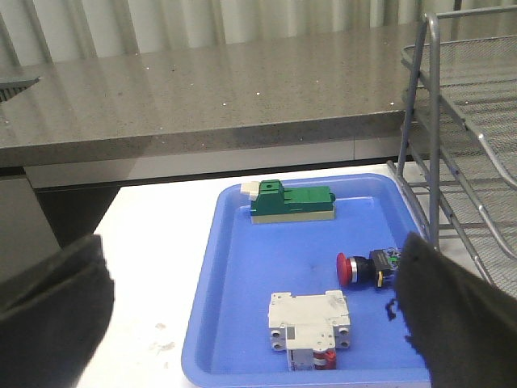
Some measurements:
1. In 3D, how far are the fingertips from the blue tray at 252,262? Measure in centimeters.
38.9 cm from the fingertips.
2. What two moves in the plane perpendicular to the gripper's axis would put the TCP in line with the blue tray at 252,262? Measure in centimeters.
It's 0.3 cm to the left and 20.2 cm down.
